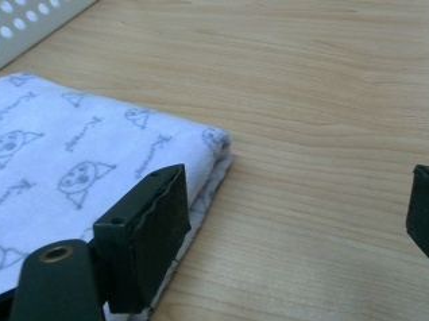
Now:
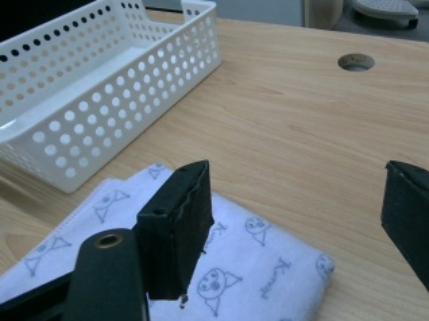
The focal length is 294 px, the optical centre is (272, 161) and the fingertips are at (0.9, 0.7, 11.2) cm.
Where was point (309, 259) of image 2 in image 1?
[195, 130]
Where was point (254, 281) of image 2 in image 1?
[129, 165]
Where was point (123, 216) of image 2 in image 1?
out of view
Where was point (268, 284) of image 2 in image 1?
[144, 163]
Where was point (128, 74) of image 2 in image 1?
out of view
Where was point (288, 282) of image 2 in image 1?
[165, 154]
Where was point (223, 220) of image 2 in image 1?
[98, 113]
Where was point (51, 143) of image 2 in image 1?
out of view
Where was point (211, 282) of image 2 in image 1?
[77, 176]
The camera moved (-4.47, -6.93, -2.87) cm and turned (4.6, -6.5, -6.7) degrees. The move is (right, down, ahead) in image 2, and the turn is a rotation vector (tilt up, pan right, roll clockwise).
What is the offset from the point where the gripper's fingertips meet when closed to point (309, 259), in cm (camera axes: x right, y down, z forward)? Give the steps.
In image 1: (195, 130)
Lens distortion: small
Without the rotation = (195, 130) rotated by (-4.6, 6.5, 6.7) degrees = (233, 148)
Parallax in y = 148 - 259 = -111 px
Pixels from centre = 148 - 161 = -13 px
Depth = (focal length * move down - pixels from centre * move ahead) / parallax = (294 * (-6.93) - (-13) * (-2.87)) / (-111) = (-2037.42 - 37.31) / (-111) = -2074.73 / (-111) = 18.7 cm
Right of the camera = (x - centre x) * depth / focal length = (309 - 272) * 18.7 / 294 = 2.4 cm
Down from the camera = (y - centre y) * depth / focal length = (259 - 161) * 18.7 / 294 = 6.2 cm
Offset = (right, down, depth) - fingertips = (2.4, 6.2, 18.7) - (0.9, 0.7, 11.2) = (1.5, 5.5, 7.5) cm
Between the fingers? no
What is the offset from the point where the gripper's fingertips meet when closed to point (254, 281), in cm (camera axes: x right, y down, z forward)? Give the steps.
In image 1: (129, 165)
Lens distortion: small
Without the rotation = (129, 165) rotated by (-4.6, 6.5, 6.7) degrees = (167, 174)
Parallax in y = 174 - 281 = -107 px
Pixels from centre = 174 - 161 = 13 px
Depth = (focal length * move down - pixels from centre * move ahead) / parallax = (294 * (-6.93) - 13 * (-2.87)) / (-107) = (-2037.42 - (-37.31)) / (-107) = -2000.11 / (-107) = 18.7 cm
Right of the camera = (x - centre x) * depth / focal length = (254 - 272) * 18.7 / 294 = -1.1 cm
Down from the camera = (y - centre y) * depth / focal length = (281 - 161) * 18.7 / 294 = 7.6 cm
Offset = (right, down, depth) - fingertips = (-1.1, 7.6, 18.7) - (0.9, 0.7, 11.2) = (-2.0, 6.9, 7.5) cm
Between the fingers? no
